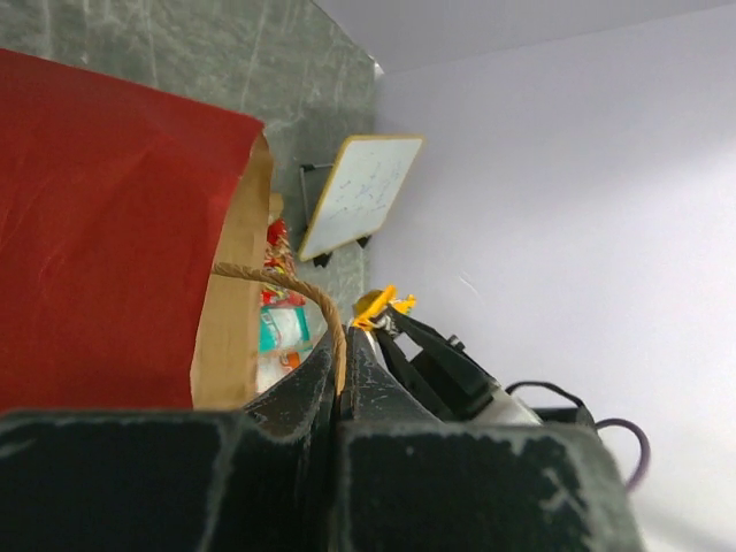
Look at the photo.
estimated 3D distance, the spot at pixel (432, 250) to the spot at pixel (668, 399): 20 inches
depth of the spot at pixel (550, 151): 33 inches
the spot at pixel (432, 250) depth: 37 inches
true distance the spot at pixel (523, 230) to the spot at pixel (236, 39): 23 inches
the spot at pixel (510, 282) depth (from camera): 34 inches
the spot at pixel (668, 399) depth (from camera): 29 inches
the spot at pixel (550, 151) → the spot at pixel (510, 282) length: 10 inches
